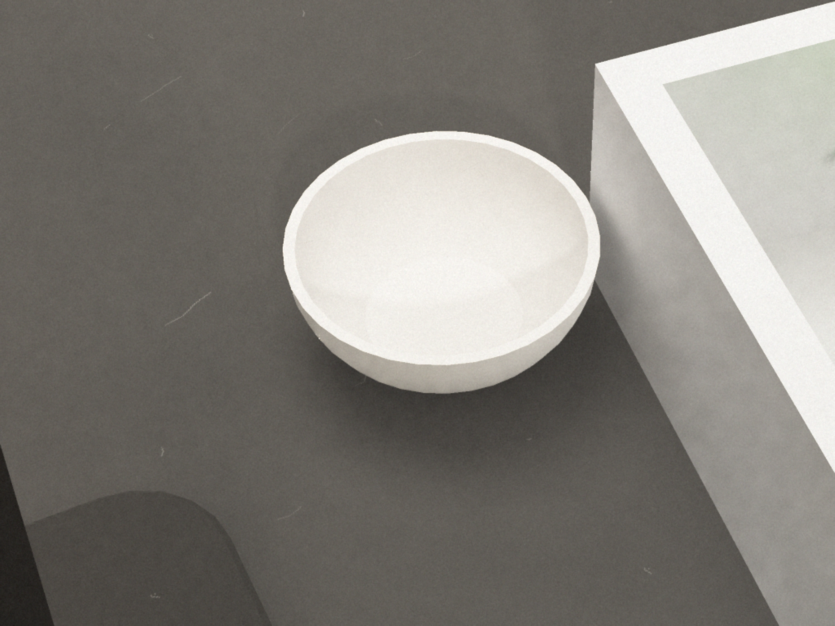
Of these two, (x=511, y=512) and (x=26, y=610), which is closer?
(x=26, y=610)

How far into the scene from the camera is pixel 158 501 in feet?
1.744

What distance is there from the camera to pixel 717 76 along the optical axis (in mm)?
534

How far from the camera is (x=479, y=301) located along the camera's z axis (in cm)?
57.9

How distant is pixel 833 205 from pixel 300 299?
152 millimetres

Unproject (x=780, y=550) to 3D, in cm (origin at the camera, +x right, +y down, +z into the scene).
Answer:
(8.4, 5.5, 49.8)

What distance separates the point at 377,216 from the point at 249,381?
0.192 ft

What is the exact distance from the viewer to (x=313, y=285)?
566mm

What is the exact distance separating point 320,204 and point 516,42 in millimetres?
112

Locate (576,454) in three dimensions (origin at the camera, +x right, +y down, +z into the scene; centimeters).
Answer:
(4.1, 3.6, 54.9)

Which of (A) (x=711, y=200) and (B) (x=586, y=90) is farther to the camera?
(B) (x=586, y=90)

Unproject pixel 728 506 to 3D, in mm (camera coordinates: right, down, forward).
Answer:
(76, 48, 527)

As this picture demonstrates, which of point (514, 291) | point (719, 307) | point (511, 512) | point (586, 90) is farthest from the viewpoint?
point (586, 90)

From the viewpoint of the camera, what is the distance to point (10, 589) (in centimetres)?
31.6

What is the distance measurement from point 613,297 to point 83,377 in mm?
143

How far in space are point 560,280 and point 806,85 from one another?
0.268ft

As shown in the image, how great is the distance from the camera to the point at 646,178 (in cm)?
52.0

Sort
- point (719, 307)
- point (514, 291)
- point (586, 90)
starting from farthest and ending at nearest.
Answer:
1. point (586, 90)
2. point (514, 291)
3. point (719, 307)

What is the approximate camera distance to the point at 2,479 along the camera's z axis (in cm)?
29.8

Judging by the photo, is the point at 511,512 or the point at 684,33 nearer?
the point at 511,512

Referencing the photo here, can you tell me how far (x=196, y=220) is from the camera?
0.608 metres

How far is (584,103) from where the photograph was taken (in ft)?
2.078

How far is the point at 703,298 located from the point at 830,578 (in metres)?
0.073
